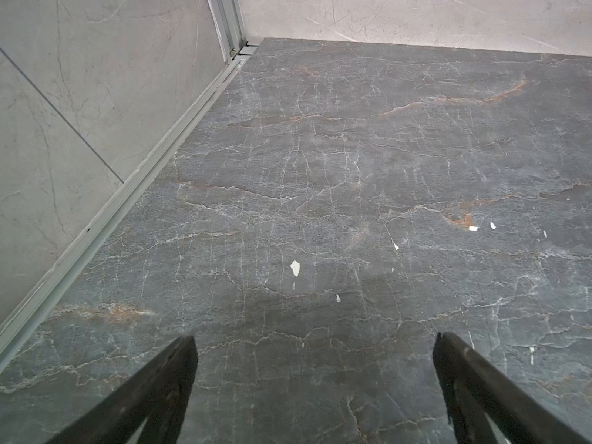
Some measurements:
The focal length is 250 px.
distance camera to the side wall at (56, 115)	24cm
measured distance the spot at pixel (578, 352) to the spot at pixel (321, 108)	26cm
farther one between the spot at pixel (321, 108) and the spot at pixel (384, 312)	the spot at pixel (321, 108)
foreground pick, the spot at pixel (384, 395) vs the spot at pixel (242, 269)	the spot at pixel (384, 395)
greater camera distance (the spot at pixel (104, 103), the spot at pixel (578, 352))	the spot at pixel (104, 103)
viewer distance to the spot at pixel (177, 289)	17cm
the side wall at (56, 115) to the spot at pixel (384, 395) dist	33cm
